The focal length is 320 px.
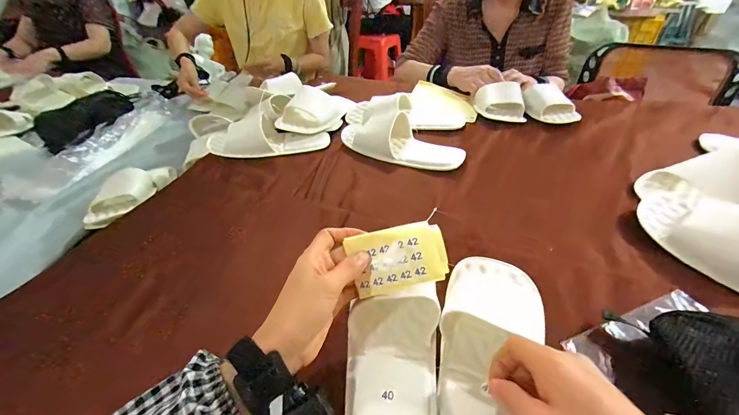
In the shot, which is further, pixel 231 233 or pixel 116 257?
pixel 231 233

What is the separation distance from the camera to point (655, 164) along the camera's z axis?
57.5 centimetres

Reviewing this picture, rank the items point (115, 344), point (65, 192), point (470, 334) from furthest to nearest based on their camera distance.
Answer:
point (65, 192)
point (115, 344)
point (470, 334)

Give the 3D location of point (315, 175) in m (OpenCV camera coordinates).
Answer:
(-0.096, -0.056, 0.573)

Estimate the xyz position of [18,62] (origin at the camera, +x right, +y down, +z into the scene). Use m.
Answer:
(-1.528, -0.630, 1.402)

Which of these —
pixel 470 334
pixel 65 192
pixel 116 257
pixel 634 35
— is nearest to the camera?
pixel 470 334

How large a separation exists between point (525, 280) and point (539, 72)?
823 millimetres

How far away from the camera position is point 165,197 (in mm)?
546

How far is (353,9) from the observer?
1.438 m

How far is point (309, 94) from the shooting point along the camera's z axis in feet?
2.267

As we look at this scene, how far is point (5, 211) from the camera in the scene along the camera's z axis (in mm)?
637

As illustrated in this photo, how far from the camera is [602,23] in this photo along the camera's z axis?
1.767 meters

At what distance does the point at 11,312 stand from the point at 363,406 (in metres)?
0.555

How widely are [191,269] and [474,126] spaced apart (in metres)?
0.642

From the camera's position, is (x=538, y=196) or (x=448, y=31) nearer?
(x=538, y=196)

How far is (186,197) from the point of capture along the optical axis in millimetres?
564

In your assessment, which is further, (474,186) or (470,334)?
(474,186)

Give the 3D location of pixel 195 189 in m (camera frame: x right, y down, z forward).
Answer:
(-0.311, -0.032, 0.575)

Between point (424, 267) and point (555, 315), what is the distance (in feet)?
0.612

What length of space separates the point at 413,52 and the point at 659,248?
801 mm

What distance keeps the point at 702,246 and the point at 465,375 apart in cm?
34.0

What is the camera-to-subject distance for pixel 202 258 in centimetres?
61.8

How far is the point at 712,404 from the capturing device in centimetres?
26.9
